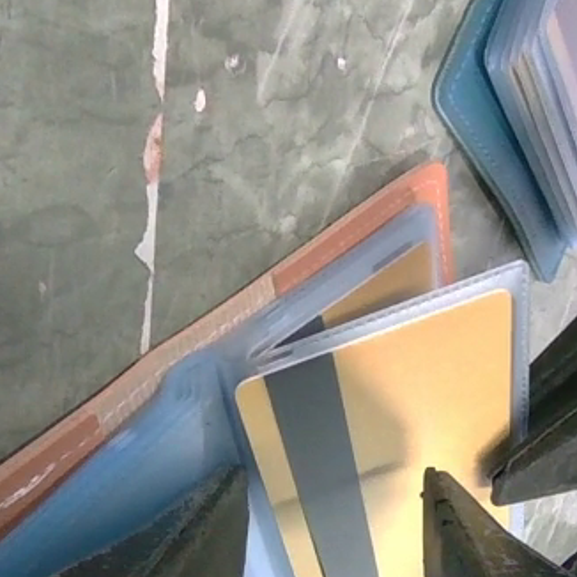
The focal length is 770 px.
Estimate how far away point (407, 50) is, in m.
0.161
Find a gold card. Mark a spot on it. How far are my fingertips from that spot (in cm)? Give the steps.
Where the fingertips would meet: at (331, 482), depth ≈ 14.9 cm
Gold card: at (383, 409), depth ≈ 15.3 cm
Forward = object depth - fingertip depth = 15.3 - 14.9 = 0.4 cm
Right of the fingertips ≈ 1.0 cm
Down from the fingertips ≈ -1.4 cm
Distance = √(forward² + right² + down²) = √(0.4² + 1.0² + (-1.4)²) = 1.8 cm
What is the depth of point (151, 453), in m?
0.136
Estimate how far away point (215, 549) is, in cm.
11.3
